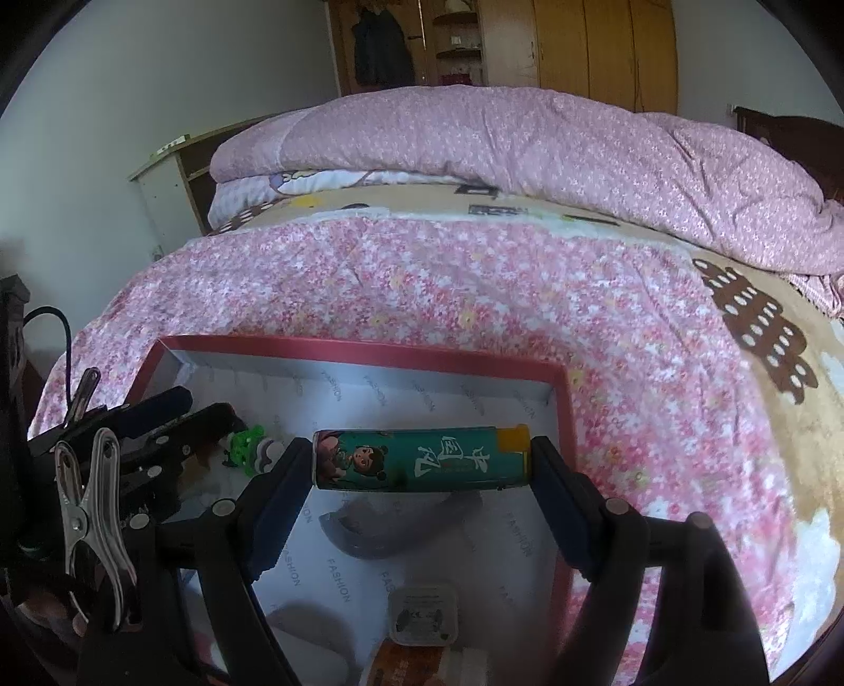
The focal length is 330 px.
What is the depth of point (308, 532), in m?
0.137
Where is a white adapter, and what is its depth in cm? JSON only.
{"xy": [422, 615], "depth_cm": 9.0}
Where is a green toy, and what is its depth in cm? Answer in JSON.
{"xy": [248, 441], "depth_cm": 14.9}
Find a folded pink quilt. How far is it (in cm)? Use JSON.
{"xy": [528, 143], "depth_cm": 44.9}
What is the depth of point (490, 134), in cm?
46.4
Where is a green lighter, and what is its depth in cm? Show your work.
Pixel: (422, 459)
Edge pixels: (421, 429), (423, 493)
Span in pixels = √((423 − 421)² + (493 − 429)²) = 64 px
Actual span ≈ 2.2 cm
Depth = focal length × actual span ÷ span in pixels = 330 × 2.2 ÷ 64 = 11.3 cm
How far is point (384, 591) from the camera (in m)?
0.118
